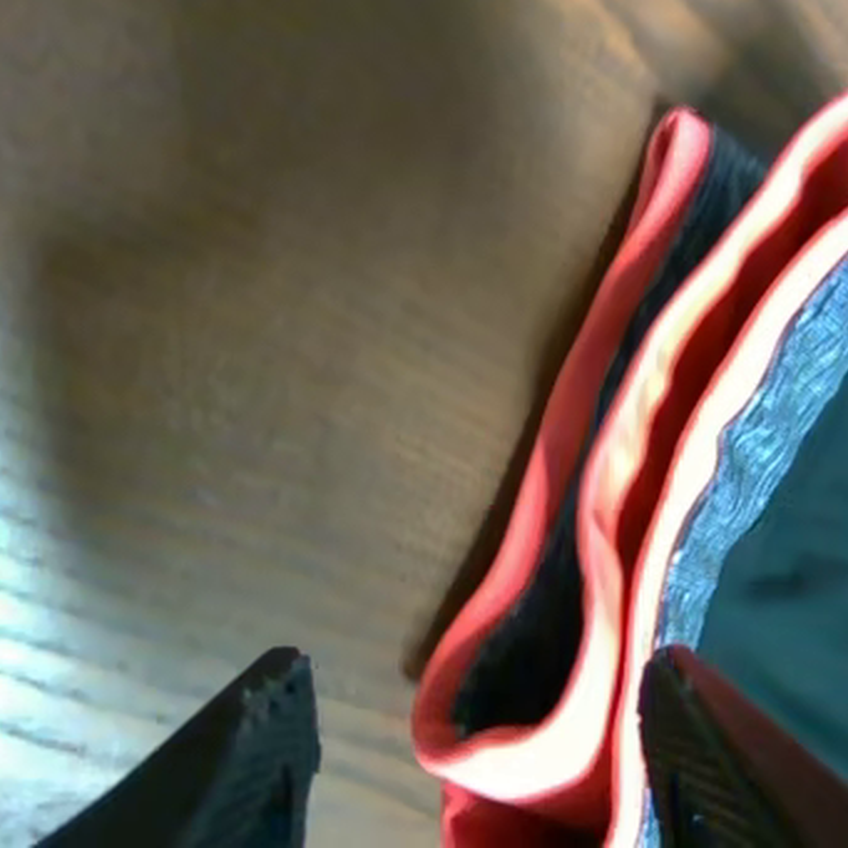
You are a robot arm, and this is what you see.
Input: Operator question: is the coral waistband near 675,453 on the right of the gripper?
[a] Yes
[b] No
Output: [a]
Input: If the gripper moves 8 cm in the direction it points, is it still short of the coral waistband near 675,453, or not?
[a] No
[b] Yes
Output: [a]
